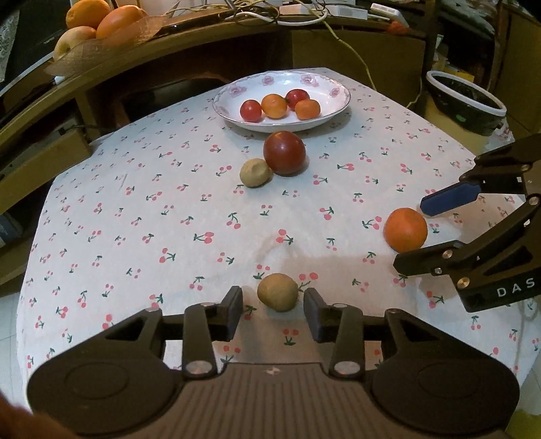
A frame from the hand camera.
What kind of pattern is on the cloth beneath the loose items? Small red cherries or berries on white
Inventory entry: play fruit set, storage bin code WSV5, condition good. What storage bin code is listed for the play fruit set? The storage bin code listed is WSV5.
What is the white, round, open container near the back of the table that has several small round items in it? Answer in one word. Bowl
the wooden desk at (142, 57) vs the dark red fruit at (284, 153), which is further away the wooden desk
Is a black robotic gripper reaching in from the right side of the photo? Yes, a black gripper is reaching in from the right.
Give the depth of the surface at (464, 246) relative to the camera. Give it in millimetres. Roughly is fine. Say it as you would aloud. one hundred five millimetres
